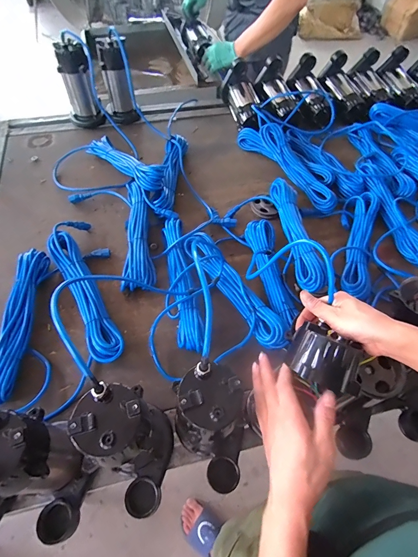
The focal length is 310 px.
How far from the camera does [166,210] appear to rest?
817 millimetres

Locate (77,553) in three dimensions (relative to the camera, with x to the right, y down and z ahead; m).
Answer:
(-0.455, 0.955, 1.069)

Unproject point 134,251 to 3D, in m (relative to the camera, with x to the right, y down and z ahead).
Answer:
(-0.179, -0.064, 0.738)

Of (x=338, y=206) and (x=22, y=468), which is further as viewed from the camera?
(x=338, y=206)

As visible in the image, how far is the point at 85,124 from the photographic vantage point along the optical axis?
110.1 cm

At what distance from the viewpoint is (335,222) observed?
88.0 centimetres

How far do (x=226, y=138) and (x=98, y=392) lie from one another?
3.305ft

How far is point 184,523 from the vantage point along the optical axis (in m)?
1.119

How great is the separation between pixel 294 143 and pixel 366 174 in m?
0.253

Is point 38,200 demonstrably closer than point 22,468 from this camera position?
No

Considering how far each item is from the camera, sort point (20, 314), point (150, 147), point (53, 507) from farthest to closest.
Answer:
1. point (150, 147)
2. point (20, 314)
3. point (53, 507)

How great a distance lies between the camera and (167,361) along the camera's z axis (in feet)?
2.141

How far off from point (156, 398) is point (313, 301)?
14.01 inches

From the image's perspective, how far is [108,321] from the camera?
669mm

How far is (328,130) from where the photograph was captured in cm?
112.7

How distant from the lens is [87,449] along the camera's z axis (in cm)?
36.0

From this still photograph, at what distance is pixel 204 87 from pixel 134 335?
3.852 feet

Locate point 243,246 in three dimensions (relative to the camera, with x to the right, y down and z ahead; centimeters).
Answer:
(9.1, -8.6, 82.1)

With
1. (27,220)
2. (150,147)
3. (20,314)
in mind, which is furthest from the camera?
(150,147)

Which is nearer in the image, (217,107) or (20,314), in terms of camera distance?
(20,314)

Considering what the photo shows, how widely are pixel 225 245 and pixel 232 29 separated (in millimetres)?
1177

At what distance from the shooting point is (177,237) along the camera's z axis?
0.777 m

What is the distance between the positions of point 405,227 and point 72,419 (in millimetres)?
872
